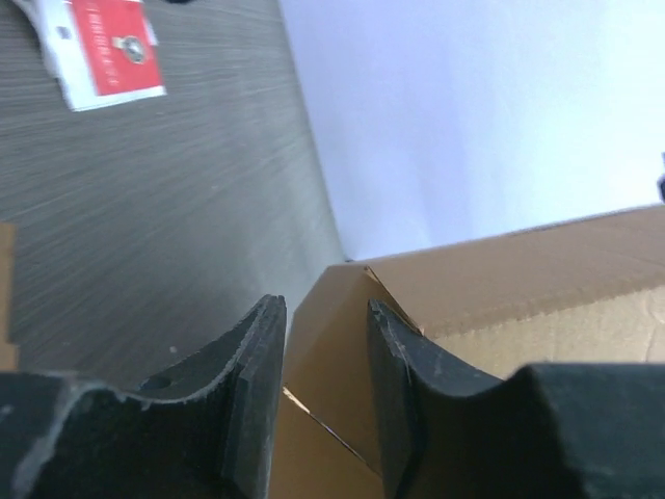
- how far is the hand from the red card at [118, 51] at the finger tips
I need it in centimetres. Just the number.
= 28.9
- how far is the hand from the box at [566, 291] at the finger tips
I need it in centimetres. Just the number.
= 8.1
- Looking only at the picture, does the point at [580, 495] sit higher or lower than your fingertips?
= lower
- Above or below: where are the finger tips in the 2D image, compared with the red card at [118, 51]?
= below
